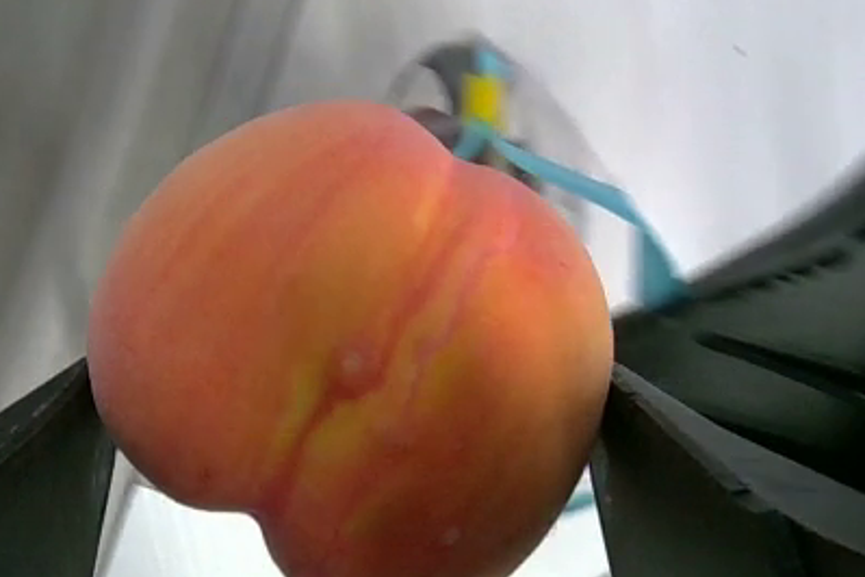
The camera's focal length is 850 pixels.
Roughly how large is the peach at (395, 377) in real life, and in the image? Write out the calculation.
Real span ~ 7.3 cm
Edges: (151, 196), (564, 502)
Span in pixels = sqrt((564 - 151)**2 + (502 - 196)**2) = 514 px
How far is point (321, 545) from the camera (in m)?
0.110
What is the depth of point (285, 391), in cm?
10.7
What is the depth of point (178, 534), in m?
0.355
